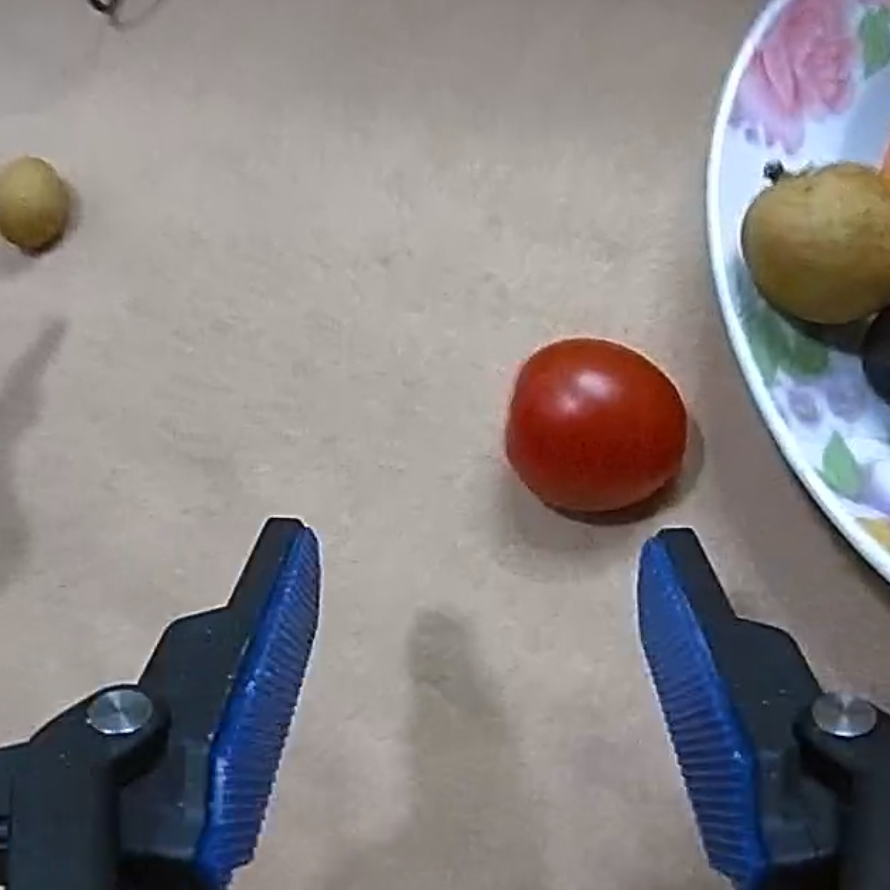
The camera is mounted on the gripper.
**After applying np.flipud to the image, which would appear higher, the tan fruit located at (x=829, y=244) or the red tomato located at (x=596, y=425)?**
the red tomato

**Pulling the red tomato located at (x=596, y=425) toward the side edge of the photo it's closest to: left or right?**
right

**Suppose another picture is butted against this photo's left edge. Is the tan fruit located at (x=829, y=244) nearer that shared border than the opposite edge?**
no

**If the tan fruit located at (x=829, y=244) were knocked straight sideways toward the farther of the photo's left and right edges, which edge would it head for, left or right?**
left

